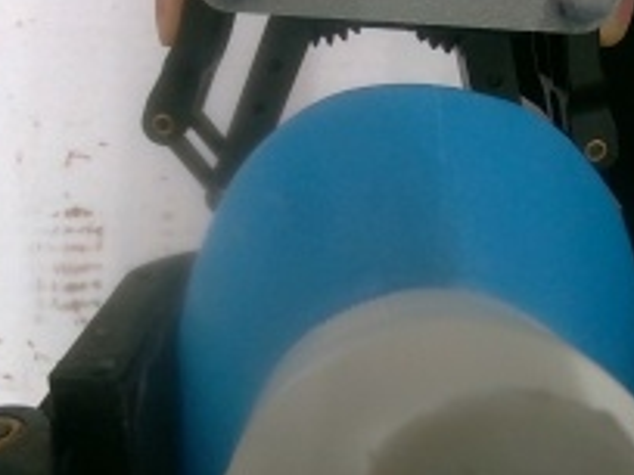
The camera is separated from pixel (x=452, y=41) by 6 in.
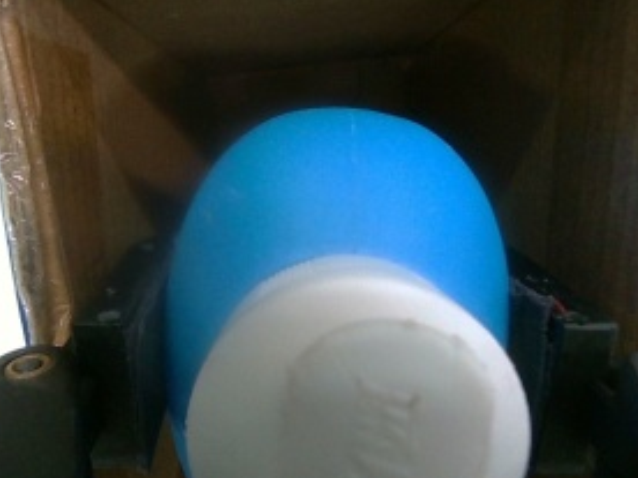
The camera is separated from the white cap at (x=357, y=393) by 2 in.
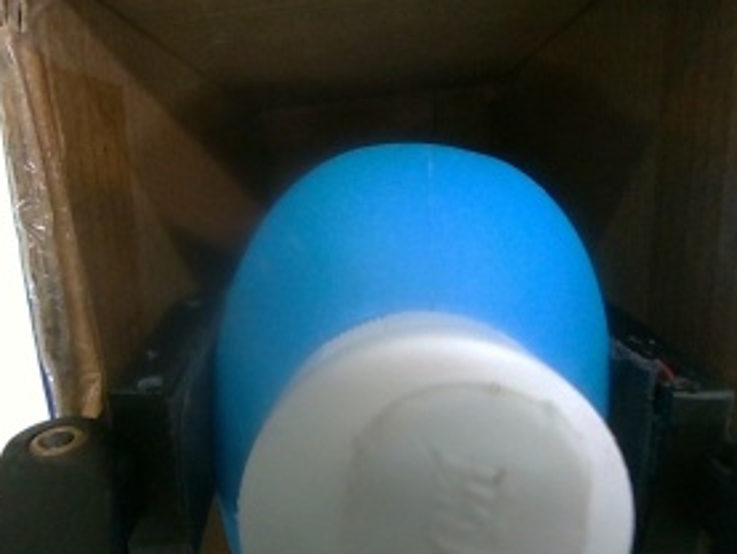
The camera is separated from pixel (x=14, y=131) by 3 in.
